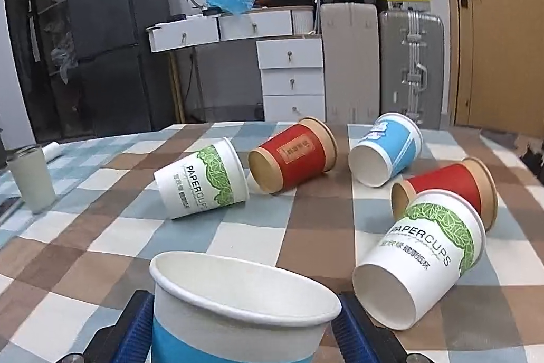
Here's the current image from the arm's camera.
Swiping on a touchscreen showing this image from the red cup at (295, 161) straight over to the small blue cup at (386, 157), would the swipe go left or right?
right
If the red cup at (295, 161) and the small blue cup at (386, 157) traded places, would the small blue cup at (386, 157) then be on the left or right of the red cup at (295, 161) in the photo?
left
